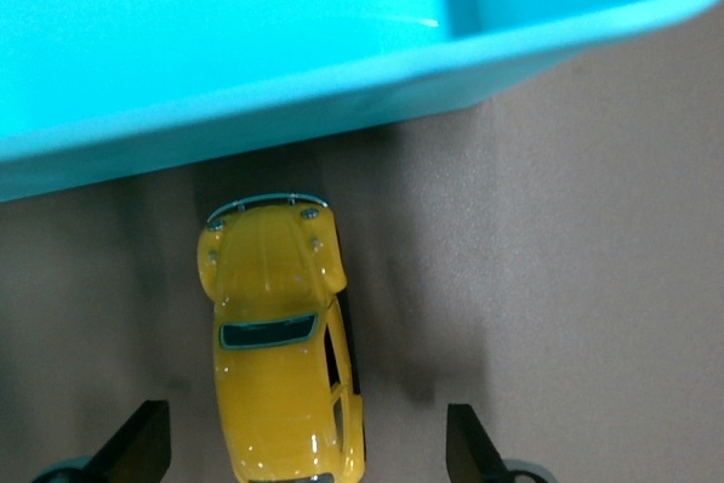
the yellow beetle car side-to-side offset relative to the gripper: Left 1.0cm
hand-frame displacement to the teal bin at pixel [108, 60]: Left 7.2cm, up 12.4cm, forward 1.2cm
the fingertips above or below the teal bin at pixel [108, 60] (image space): Below
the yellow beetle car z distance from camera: 14.0cm
